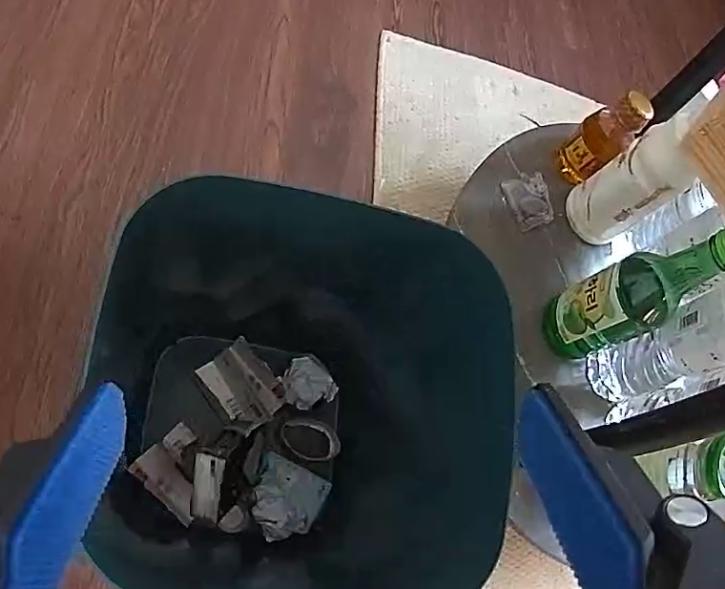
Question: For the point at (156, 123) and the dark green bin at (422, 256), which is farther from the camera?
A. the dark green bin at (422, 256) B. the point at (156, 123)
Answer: B

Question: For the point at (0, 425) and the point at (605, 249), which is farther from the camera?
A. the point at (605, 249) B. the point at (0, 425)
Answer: A

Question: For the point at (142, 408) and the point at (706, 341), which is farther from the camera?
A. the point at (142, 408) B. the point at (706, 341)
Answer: A

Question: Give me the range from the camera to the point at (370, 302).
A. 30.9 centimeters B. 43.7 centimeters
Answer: B

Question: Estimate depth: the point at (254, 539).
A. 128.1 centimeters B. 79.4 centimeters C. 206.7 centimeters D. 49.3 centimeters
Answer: D

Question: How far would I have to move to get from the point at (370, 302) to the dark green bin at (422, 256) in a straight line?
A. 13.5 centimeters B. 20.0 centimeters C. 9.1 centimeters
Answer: C

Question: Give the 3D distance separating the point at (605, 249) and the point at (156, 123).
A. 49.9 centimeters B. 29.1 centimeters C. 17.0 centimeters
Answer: A

